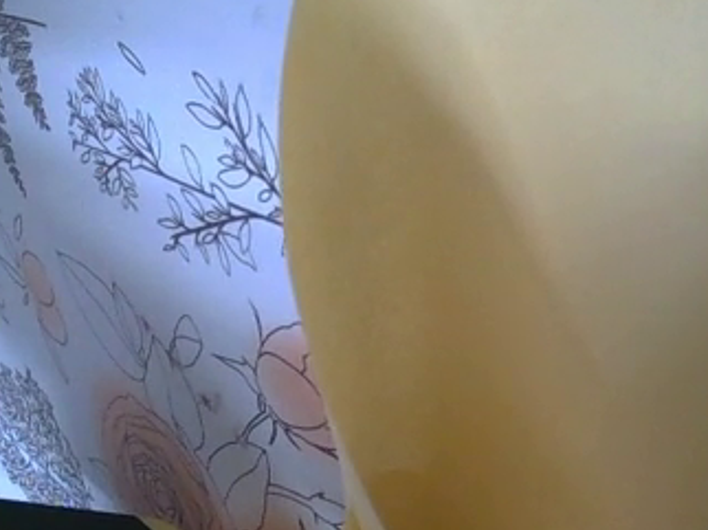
Roughly how far is the paper located at (610, 183) from the spot at (559, 284) in the actual scene, in cm?
0.9 centimeters
Between the spot at (179, 478) and the paper located at (610, 183), which is nearer the lens?
[A] the paper located at (610, 183) [B] the spot at (179, 478)
A
The spot at (115, 306): less than 6 centimeters from camera?
[A] Yes [B] No
B
What's the range from the camera to the spot at (559, 284)?
[A] 2.2 centimeters [B] 6.3 centimeters [C] 3.7 centimeters [D] 10.7 centimeters
B
If I drew a straight line from the spot at (480, 29) to the spot at (574, 366), how long would it be?
[A] 4.5 centimeters [B] 13.7 centimeters [C] 7.9 centimeters [D] 2.6 centimeters
D
